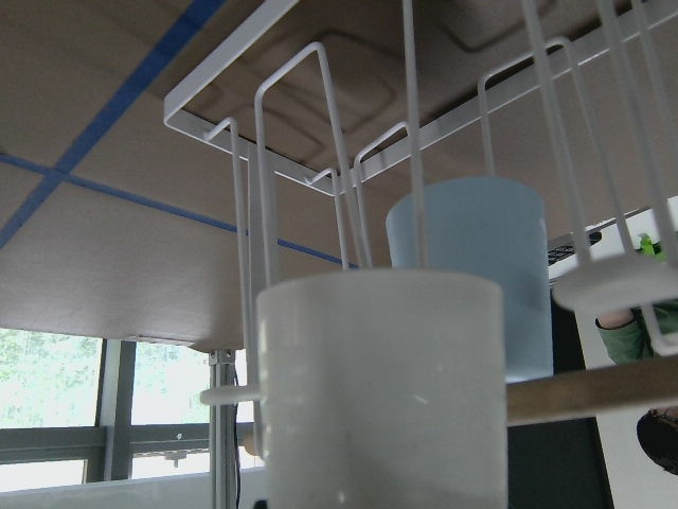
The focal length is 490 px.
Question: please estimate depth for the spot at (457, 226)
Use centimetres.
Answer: around 20.2 cm

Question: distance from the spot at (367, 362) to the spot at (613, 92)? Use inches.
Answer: around 10.4 in

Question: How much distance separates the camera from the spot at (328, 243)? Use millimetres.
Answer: around 452 mm

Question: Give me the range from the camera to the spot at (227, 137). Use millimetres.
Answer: around 284 mm

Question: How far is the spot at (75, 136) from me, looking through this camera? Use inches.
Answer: around 10.9 in

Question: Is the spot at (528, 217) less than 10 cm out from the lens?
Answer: no

